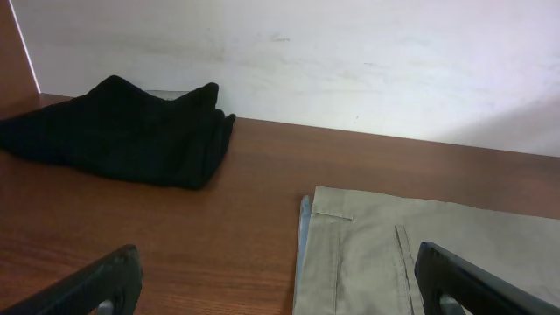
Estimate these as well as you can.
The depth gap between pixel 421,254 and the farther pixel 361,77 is 48.6 centimetres.
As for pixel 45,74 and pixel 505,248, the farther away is pixel 45,74.
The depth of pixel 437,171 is 51.9 centimetres.
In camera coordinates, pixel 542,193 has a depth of 48.7 centimetres.
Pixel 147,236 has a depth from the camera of 31.2 centimetres.
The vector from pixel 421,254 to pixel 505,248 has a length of 36.8 centimetres.
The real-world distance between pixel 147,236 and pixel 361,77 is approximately 48.2 centimetres.
